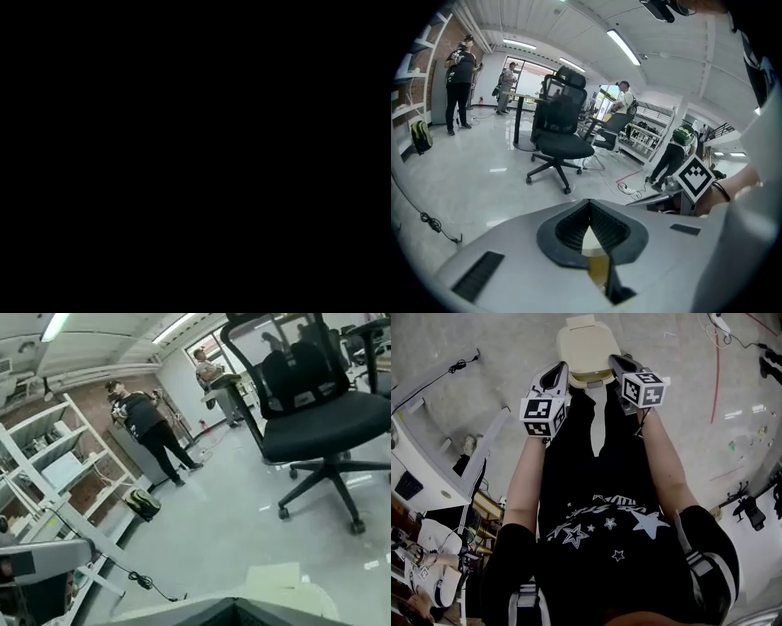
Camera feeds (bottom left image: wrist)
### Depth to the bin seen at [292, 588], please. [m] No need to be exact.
0.19 m.

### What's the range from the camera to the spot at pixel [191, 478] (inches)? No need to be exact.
Its depth is about 97 in.

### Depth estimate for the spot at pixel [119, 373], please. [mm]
The depth is 3891 mm.

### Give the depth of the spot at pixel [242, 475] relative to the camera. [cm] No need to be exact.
159 cm from the camera.

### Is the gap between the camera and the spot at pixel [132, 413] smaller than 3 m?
Yes.

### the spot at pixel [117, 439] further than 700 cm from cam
No.

